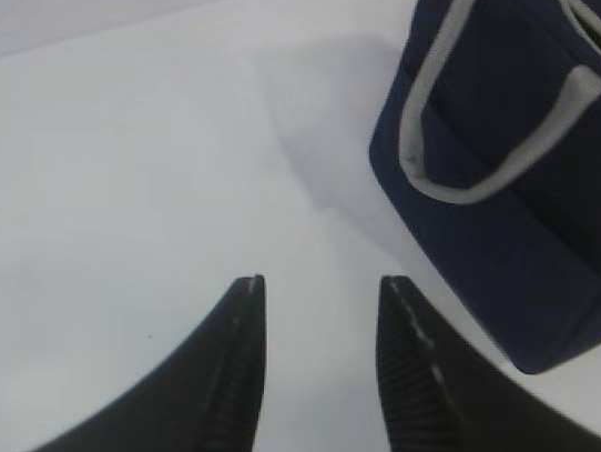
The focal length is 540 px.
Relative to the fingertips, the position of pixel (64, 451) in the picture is lower.
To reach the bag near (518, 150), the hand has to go right.
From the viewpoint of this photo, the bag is 31 cm away.
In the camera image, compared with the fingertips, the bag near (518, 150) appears higher.
